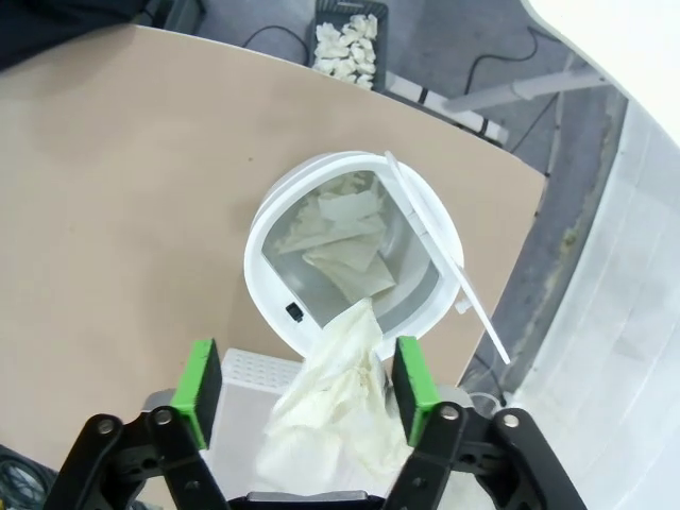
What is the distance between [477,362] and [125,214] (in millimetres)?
1481

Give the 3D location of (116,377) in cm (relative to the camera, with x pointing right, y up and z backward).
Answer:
(-25.5, -12.8, -37.6)

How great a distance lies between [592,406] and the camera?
1.11 m

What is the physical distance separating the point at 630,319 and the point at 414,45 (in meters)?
1.20

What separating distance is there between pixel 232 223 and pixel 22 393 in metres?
0.38

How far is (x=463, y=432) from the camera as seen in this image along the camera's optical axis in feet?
0.30

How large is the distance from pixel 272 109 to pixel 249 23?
97.2 centimetres

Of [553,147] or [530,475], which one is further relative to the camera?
[553,147]

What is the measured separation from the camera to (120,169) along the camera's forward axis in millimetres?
316

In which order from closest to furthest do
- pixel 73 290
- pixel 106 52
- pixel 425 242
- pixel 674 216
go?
pixel 425 242
pixel 106 52
pixel 73 290
pixel 674 216

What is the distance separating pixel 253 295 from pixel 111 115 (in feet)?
0.77

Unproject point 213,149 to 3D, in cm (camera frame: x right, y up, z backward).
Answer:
(-11.5, 10.4, -32.6)

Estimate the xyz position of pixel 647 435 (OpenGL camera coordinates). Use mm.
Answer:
(968, -537, -851)

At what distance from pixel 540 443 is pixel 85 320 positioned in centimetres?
42.3

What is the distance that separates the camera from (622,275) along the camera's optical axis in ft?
3.82

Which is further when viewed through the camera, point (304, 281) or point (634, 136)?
point (634, 136)

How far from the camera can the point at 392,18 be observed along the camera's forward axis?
42.75 inches

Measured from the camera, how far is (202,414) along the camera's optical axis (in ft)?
0.34

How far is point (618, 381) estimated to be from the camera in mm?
1042

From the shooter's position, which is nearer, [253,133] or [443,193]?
[253,133]

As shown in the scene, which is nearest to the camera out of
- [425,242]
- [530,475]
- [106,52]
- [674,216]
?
[530,475]

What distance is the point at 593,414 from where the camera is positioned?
3.590 ft

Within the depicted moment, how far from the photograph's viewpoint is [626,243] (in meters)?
1.18
